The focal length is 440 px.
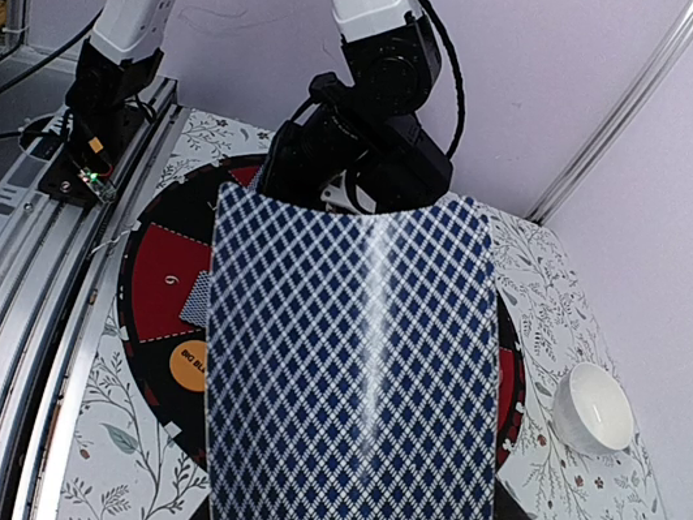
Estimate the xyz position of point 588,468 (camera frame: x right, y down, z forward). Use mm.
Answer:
(296, 259, 450)

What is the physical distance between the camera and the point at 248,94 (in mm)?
663

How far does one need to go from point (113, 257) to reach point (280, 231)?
0.38 meters

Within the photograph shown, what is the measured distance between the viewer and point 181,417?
322 millimetres

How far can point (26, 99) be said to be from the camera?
1.528 ft

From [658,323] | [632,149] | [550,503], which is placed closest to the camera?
[550,503]

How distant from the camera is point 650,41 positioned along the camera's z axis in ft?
1.92

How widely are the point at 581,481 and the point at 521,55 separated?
624 mm

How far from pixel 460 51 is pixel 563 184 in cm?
35.2

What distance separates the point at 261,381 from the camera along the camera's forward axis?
0.221ft

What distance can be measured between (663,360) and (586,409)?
0.18 metres

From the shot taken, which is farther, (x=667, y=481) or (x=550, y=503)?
(x=667, y=481)

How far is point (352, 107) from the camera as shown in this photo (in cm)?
31.9

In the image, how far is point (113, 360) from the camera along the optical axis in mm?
328

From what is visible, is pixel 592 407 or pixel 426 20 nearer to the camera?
pixel 426 20

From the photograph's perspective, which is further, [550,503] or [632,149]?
[632,149]

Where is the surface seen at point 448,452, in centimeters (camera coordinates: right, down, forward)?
(1.6, 3.1, 6.5)

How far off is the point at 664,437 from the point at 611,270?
0.30 metres

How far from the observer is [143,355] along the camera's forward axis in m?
0.34

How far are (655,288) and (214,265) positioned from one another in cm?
71.1

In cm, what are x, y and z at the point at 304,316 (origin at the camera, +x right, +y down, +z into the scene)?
(-0.7, 0.9, 7.3)

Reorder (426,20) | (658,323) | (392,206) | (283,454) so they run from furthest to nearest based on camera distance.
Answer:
(658,323), (392,206), (426,20), (283,454)

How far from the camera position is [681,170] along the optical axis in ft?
1.82
